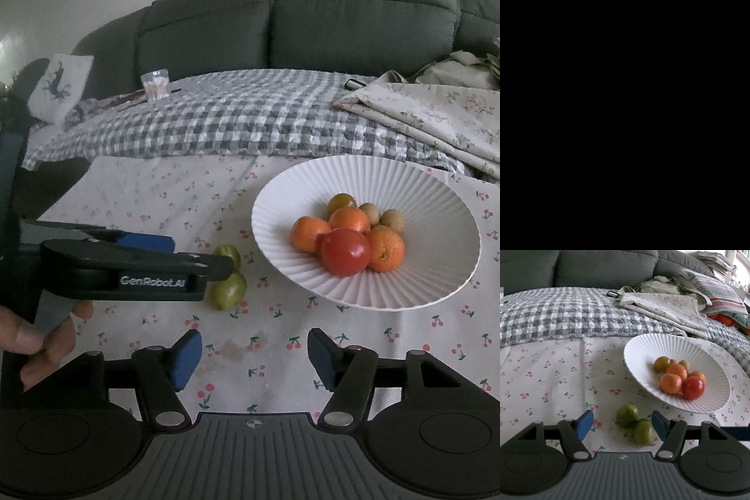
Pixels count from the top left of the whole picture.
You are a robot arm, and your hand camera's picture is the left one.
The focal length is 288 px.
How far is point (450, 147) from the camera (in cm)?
30.8
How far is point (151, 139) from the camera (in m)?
0.481
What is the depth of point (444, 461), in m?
0.036
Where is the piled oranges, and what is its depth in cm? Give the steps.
Location: (346, 221)
Edge pixels: (329, 216), (370, 221)
Apparent size = √((370 - 329)² + (221 - 216)²) = 41 px
True size ≈ 3.6 cm
Distance from the camera = focal length × true size / apparent size = 288 × 3.6 / 41 = 25.3 cm
